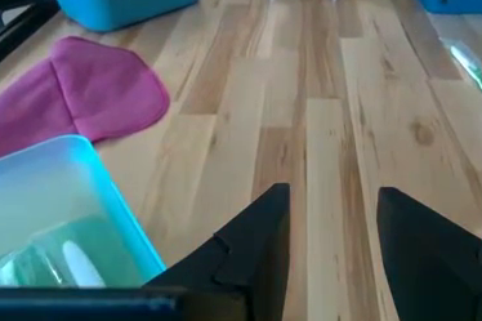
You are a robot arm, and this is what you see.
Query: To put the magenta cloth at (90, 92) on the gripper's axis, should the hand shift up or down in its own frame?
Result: Down
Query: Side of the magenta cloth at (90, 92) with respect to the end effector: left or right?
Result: Left
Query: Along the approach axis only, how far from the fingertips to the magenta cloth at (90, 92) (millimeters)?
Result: 322 mm
